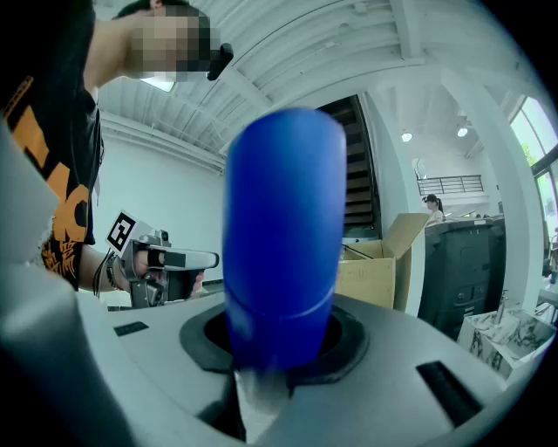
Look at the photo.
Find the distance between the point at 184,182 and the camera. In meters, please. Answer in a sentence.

The camera is 2.02 m from the point at 184,182.

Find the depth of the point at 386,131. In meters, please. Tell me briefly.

Depth: 0.77 m.

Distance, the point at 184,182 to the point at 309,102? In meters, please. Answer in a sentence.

I'd say 2.29 m.

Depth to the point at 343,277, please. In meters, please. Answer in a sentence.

The depth is 0.65 m.

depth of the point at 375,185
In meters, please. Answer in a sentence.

The point at 375,185 sits about 2.17 m away.

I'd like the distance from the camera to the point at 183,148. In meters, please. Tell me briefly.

Close to 1.71 m.

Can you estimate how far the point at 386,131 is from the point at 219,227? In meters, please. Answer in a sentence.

I'd say 2.89 m.

